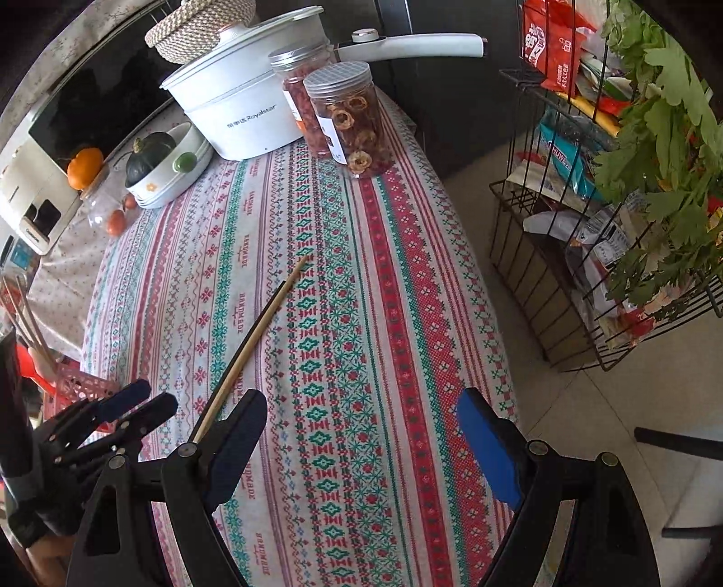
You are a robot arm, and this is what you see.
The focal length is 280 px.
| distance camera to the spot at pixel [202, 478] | 6.0 cm |
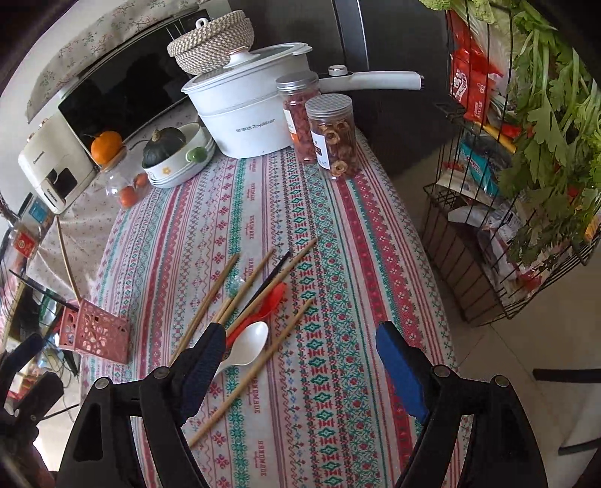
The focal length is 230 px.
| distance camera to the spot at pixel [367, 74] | 29.7 cm |
